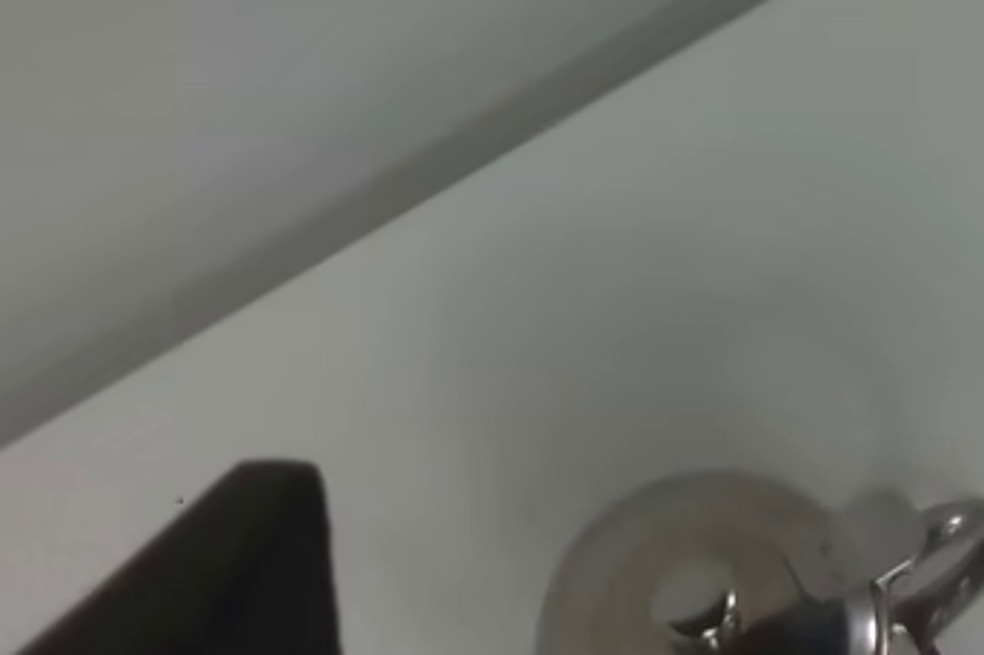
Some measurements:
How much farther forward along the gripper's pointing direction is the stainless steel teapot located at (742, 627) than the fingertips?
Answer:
Approx. 7.3 in.
